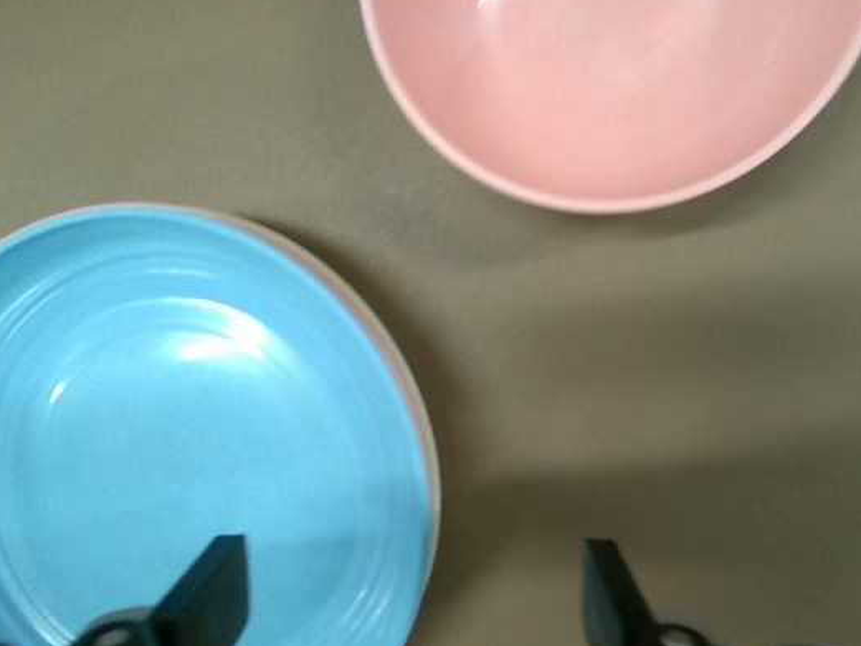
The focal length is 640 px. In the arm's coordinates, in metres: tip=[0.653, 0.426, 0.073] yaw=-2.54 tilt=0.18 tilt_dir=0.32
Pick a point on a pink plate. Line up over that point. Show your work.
Pink plate: pixel (597, 70)
Spot straight below the gripper: (467, 472)
Gap right in the picture: about 0.047 m
Gap up in the picture: about 0.141 m
Picture right, in the arm's axes = (cos(yaw), sin(yaw)) = (cos(-2.54), sin(-2.54)) = (-0.824, -0.566)
Picture up, in the arm's axes = (-sin(yaw), cos(yaw)) = (0.566, -0.824)
Move = gap right * picture right + gap up * picture up = 0.047 * (-0.824, -0.566) + 0.141 * (0.566, -0.824) = (0.041, -0.143) m
New position = tip + move = (0.653, 0.426) + (0.041, -0.143) = (0.694, 0.283) m
Length of the move = sqrt(0.041^2 + (-0.143)^2) = 0.149 m
Lined up before moving (within 0.02 m)? 0.149 >= 0.02, so no
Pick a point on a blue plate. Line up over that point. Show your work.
Blue plate: pixel (159, 382)
Spot straight below the gripper: (467, 472)
Gap right in the picture: about -0.112 m
Gap up in the picture: about 0.036 m
Picture right, in the arm's axes = (cos(yaw), sin(yaw)) = (cos(-2.54), sin(-2.54)) = (-0.824, -0.566)
Picture up, in the arm's axes = (-sin(yaw), cos(yaw)) = (0.566, -0.824)
Move = gap right * picture right + gap up * picture up = -0.112 * (-0.824, -0.566) + 0.036 * (0.566, -0.824) = (0.113, 0.034) m
New position = tip + move = (0.653, 0.426) + (0.113, 0.034) = (0.766, 0.460) m
Length of the move = sqrt(0.113^2 + 0.034^2) = 0.118 m
Lined up before moving (within 0.02 m)? 0.118 >= 0.02, so no
